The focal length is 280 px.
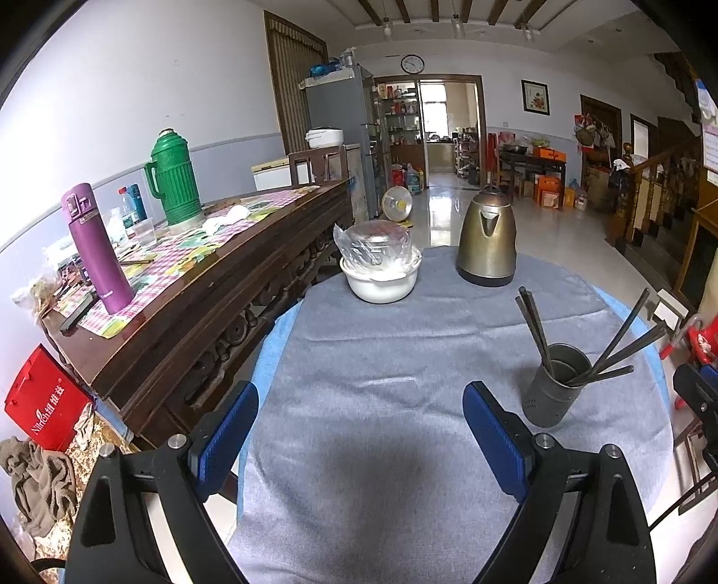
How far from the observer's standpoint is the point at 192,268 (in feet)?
1.346

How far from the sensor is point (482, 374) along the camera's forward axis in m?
0.409

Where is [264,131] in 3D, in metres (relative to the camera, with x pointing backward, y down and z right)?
(-1.852, -1.468, -0.783)

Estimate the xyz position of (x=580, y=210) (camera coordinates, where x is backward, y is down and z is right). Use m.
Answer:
(-3.018, -1.511, 3.407)

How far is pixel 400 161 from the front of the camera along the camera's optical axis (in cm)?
395.1

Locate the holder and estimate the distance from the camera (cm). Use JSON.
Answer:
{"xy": [554, 395], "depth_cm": 26.9}

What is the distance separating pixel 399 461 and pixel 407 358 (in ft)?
0.623

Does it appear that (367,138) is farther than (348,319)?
Yes

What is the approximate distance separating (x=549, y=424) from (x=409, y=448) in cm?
20.8

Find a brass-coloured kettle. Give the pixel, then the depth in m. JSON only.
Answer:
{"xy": [486, 237], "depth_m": 0.554}

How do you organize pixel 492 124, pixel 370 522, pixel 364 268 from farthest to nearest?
pixel 492 124 > pixel 364 268 > pixel 370 522

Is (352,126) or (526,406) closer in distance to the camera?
(526,406)

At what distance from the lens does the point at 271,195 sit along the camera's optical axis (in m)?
0.861

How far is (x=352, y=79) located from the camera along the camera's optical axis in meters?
2.067

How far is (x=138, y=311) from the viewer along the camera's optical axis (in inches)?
12.47

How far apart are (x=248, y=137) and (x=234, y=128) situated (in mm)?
176

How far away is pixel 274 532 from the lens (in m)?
0.243

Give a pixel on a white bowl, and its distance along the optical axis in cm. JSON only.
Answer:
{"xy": [382, 280], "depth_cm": 54.0}

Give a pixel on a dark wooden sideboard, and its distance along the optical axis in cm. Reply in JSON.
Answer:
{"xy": [215, 287], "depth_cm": 42.2}

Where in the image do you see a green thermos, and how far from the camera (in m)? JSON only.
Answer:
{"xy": [175, 179], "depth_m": 0.602}

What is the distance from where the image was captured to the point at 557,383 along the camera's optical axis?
0.851ft

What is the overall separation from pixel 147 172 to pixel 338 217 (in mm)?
647
